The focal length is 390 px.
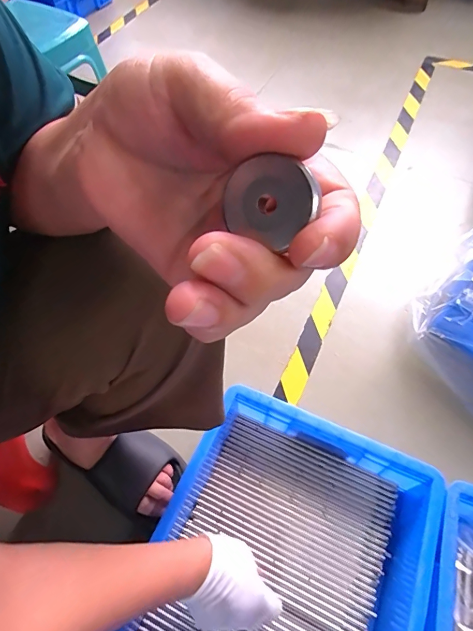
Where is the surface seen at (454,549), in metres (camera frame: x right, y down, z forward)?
(0.255, 0.273, 0.461)

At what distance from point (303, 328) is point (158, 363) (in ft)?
1.523

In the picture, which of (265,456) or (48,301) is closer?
(48,301)

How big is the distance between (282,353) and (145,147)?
1.944ft

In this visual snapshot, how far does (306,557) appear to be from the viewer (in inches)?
20.35

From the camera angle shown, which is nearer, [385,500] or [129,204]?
[129,204]

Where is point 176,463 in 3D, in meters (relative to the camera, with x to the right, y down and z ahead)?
(-0.085, 0.211, 0.564)

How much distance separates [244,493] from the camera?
55.7cm

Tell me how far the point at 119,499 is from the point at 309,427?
0.271 m

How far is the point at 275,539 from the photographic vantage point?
1.739ft

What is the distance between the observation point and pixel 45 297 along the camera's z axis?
0.866 ft

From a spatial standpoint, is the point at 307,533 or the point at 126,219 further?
the point at 307,533

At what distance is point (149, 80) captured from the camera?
13.7 cm

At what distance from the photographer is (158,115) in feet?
0.446

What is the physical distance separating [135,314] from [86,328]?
0.035 meters

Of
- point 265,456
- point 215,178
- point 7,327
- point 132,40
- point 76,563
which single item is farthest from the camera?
point 132,40

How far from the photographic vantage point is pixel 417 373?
2.264 feet

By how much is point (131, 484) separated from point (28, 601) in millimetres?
258

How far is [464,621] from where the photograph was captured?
429mm

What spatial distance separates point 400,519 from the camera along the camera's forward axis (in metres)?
0.542

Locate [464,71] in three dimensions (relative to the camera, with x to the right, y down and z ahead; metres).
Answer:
(0.691, -0.738, 1.196)

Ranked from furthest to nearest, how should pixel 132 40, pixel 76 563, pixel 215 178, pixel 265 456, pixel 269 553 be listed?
pixel 132 40
pixel 265 456
pixel 269 553
pixel 76 563
pixel 215 178

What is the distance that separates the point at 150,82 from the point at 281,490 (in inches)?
21.37
